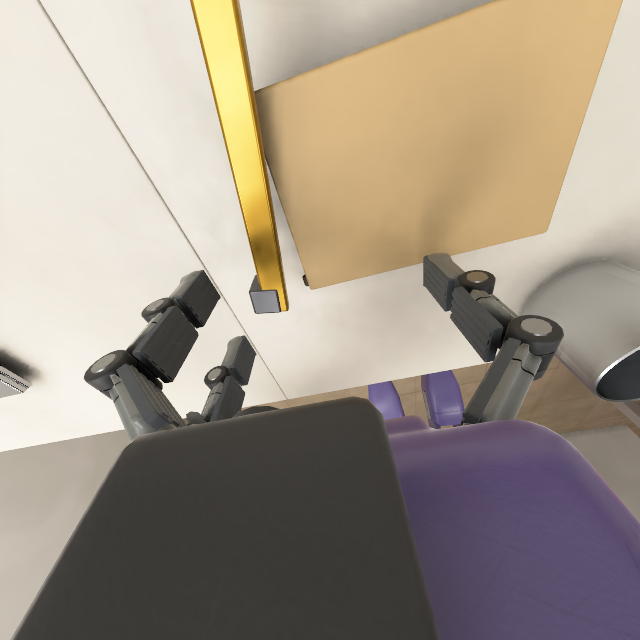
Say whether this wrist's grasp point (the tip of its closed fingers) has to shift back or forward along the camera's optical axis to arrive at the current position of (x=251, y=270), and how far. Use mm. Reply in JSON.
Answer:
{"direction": "forward", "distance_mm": 79}

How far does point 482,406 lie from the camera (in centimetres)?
6.9

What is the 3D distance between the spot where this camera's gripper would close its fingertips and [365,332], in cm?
14.7

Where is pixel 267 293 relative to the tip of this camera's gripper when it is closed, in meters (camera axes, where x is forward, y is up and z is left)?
(0.008, 0.003, 0.037)

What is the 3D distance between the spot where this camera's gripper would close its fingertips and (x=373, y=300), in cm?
11.9

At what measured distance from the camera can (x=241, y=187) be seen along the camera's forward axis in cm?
12.2

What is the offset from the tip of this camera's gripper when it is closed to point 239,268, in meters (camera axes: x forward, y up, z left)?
(0.077, 0.034, 0.079)

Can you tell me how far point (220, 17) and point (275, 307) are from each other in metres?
0.130

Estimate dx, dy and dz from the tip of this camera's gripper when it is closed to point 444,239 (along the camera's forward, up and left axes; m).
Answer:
(0.002, 0.037, -0.079)

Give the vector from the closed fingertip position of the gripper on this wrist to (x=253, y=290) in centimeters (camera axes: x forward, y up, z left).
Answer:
(0.7, 0.5, 4.7)

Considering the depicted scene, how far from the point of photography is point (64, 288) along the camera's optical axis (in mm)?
239

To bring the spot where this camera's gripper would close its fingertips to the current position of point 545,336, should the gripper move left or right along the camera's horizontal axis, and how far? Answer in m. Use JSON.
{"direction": "right", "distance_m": 0.073}

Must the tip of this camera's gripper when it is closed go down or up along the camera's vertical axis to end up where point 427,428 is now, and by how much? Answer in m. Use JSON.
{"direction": "down", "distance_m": 0.036}

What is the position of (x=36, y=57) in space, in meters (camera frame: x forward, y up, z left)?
(0.142, 0.155, 0.168)

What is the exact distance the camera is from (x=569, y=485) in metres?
0.031

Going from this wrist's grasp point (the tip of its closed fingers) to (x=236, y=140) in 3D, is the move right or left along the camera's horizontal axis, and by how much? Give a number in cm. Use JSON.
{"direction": "left", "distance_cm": 4.1}

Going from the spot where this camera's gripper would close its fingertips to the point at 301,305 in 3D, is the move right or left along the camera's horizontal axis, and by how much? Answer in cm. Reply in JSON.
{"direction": "left", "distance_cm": 2.2}

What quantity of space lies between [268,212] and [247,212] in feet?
0.037

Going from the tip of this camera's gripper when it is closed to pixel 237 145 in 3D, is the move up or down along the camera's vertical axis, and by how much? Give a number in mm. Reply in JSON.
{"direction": "up", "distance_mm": 66}

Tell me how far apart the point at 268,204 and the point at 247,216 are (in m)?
0.014
